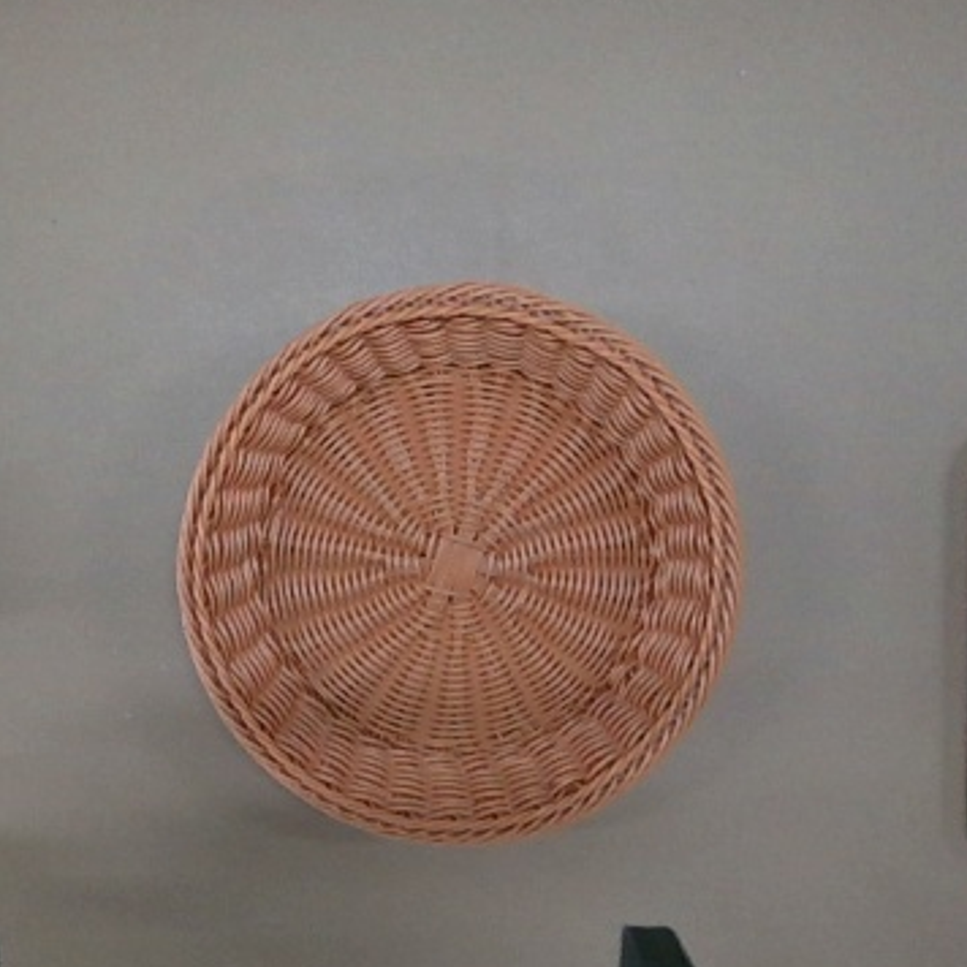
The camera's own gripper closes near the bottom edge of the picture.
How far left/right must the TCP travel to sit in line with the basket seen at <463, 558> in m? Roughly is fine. right: 0.05 m
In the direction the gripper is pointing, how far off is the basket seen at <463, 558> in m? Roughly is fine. about 0.43 m
